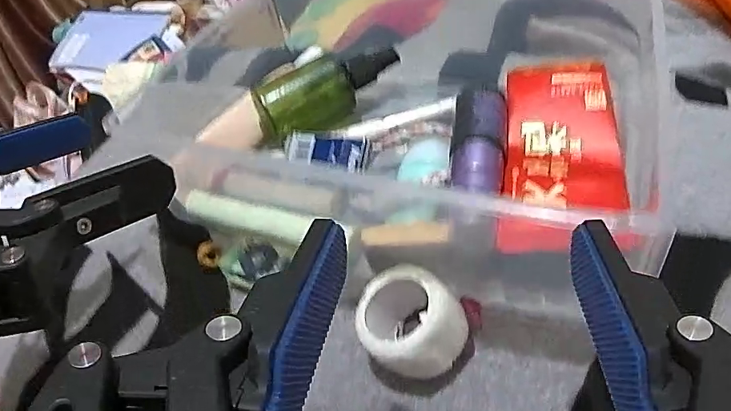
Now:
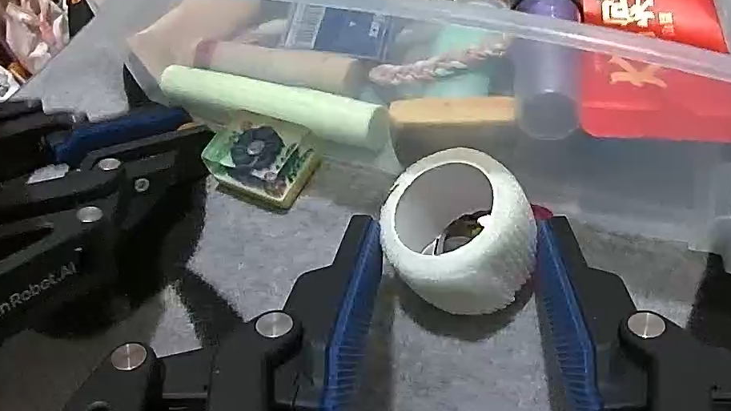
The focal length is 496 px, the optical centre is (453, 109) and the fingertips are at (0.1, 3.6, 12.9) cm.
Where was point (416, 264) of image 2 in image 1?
[379, 347]
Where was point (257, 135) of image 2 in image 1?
[259, 249]
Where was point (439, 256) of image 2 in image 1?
[394, 341]
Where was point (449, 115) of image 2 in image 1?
[406, 237]
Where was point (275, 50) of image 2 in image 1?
[274, 180]
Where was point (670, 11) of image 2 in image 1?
[579, 138]
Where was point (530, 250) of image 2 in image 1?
[461, 330]
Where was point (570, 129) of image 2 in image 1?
[489, 247]
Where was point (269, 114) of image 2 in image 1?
[270, 233]
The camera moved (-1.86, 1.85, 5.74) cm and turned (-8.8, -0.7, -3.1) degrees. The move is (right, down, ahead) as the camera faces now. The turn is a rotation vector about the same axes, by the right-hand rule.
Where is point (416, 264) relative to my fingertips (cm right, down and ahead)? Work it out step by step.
In image 1: (379, 347)
Lens distortion: too large to triangulate
Depth by eye ≈ 11.1 cm
Right of the camera = (x - centre x) * depth / focal length = (416 - 453) * 11.1 / 496 = -0.8 cm
Down from the camera = (y - centre y) * depth / focal length = (264 - 109) * 11.1 / 496 = 3.5 cm
Offset = (right, down, depth) - fingertips = (-0.8, 3.5, 11.1) - (0.1, 3.6, 12.9) = (-0.9, -0.1, -1.8) cm
Between the fingers? yes
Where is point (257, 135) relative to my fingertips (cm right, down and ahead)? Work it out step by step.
In image 1: (259, 249)
Lens distortion: too large to triangulate
Depth by eye ≈ 16.3 cm
Right of the camera ≈ -6.8 cm
Down from the camera ≈ 0.9 cm
Offset = (right, down, depth) - fingertips = (-6.8, 0.9, 16.3) - (0.1, 3.6, 12.9) = (-6.9, -2.7, 3.4) cm
Between the fingers? no
